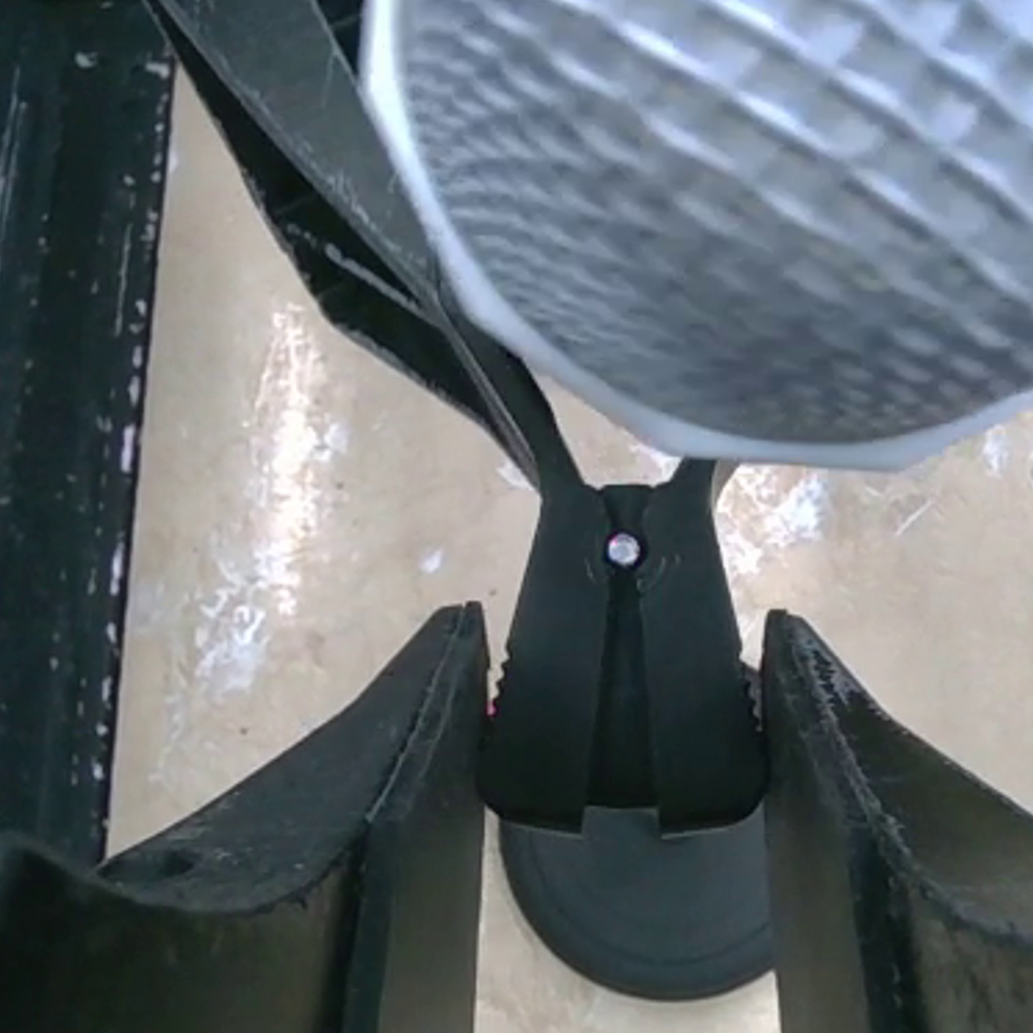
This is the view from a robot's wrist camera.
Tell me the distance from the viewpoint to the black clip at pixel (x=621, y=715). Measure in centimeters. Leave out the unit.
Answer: 13.3
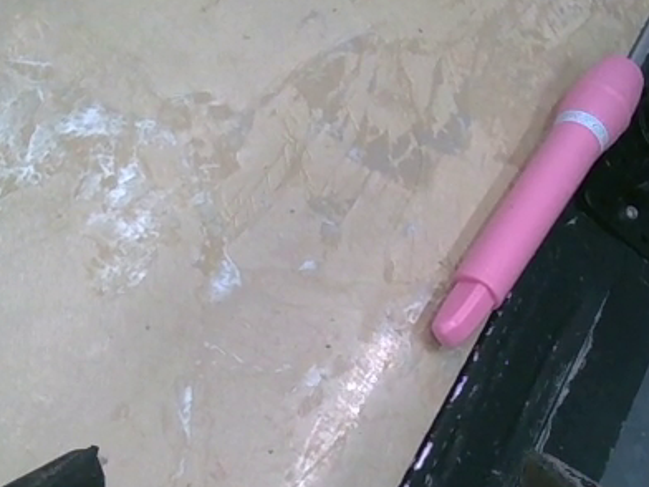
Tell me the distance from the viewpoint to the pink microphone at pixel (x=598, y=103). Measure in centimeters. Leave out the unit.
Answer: 44.4
